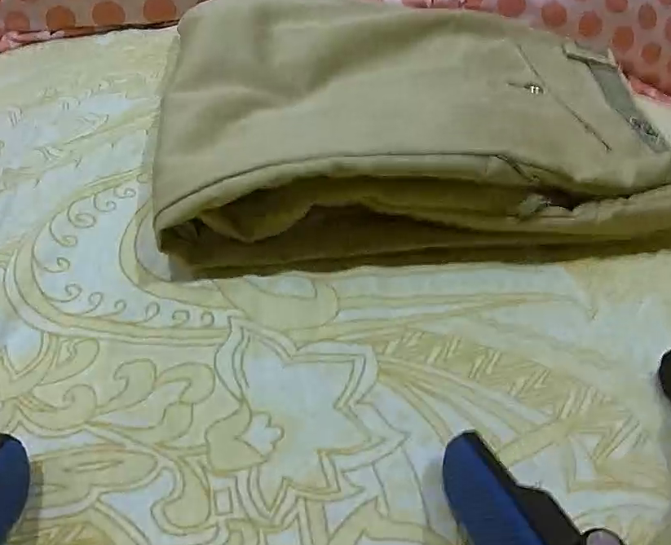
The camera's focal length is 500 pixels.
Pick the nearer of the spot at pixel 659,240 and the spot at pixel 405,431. The spot at pixel 405,431.
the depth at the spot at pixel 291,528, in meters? Close to 0.099 m.
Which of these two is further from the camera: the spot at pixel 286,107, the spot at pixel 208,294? The spot at pixel 286,107.
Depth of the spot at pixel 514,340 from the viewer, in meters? 0.152 m.
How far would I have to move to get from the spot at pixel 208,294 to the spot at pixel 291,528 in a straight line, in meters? I get 0.075 m.
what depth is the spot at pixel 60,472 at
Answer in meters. That's 0.097 m.
